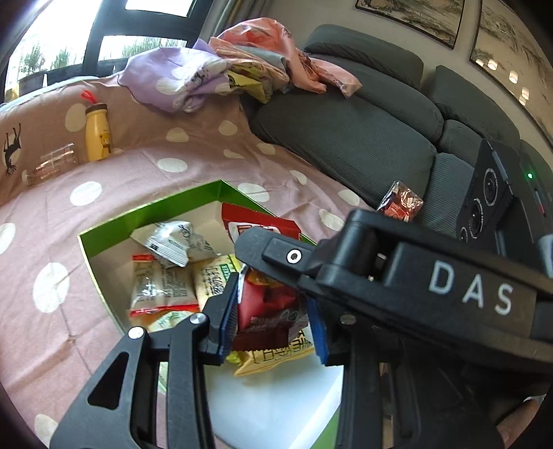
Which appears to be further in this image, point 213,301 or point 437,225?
point 437,225

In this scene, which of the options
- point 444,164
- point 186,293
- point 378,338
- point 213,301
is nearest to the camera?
point 378,338

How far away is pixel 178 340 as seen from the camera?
0.064 metres

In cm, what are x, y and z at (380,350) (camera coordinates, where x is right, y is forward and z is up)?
(3.8, 6.1, -4.5)

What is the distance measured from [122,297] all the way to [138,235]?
71 mm

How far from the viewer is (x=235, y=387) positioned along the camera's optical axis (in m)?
0.148

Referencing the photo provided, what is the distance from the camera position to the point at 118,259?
189 millimetres

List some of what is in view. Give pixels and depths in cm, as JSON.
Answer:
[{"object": "green box", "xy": [149, 213], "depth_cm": 20.4}, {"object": "packets", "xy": [159, 286], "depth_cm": 17.9}, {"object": "red snack packet", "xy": [266, 301], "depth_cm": 10.1}]

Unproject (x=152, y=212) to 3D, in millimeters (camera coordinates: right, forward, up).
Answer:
(-139, 206, 15)

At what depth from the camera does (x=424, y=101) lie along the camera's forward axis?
1.898 ft

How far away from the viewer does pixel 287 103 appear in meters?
0.673

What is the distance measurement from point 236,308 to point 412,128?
81.9 centimetres

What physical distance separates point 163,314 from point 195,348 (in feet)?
0.408

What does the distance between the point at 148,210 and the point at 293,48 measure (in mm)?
721

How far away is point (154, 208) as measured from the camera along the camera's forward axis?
8.09 inches

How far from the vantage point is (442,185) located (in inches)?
21.03

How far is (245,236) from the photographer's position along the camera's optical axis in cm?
9.7

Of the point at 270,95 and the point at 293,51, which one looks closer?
the point at 293,51
